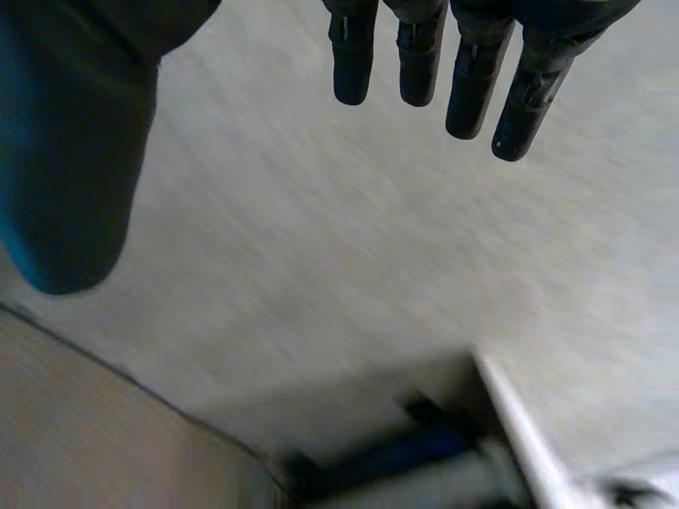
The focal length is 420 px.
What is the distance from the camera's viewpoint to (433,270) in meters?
0.907

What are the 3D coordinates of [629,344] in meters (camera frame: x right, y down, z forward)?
(0.798, 0.253, 1.124)

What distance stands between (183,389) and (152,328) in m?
0.241

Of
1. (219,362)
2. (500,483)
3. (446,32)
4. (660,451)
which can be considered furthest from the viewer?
(660,451)

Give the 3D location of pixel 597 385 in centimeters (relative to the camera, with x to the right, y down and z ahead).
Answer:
(77.9, 40.0, 123.1)

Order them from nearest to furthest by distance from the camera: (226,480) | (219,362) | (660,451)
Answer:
(219,362) → (226,480) → (660,451)

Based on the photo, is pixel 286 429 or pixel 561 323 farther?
pixel 286 429

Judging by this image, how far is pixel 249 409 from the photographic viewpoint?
1.173 metres

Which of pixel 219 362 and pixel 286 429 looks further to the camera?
pixel 286 429

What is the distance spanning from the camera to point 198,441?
1185mm

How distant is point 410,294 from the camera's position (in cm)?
94.2

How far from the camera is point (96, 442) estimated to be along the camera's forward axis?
0.923 metres

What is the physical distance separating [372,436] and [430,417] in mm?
193

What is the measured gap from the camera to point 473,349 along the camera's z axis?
3.545 ft

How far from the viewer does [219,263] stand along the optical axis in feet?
2.792

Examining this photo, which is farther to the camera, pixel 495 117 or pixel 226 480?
pixel 226 480

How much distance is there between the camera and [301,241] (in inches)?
32.76

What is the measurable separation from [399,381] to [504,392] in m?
0.268

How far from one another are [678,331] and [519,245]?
2.026 feet

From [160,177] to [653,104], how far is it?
864mm

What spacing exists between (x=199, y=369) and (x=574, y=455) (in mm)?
1367

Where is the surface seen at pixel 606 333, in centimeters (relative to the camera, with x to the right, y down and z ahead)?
(71.0, 21.7, 108.7)

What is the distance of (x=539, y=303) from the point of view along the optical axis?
995 millimetres
